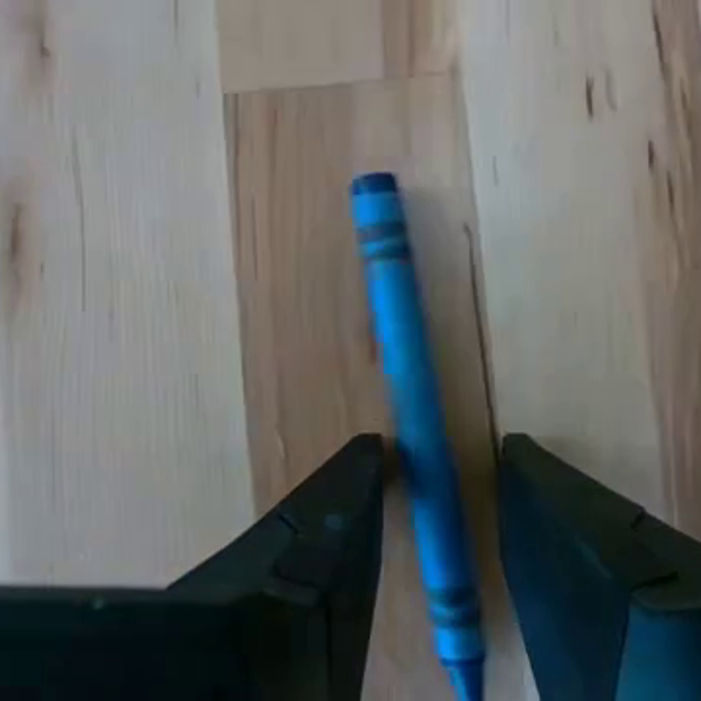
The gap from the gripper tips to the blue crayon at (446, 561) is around 2cm.
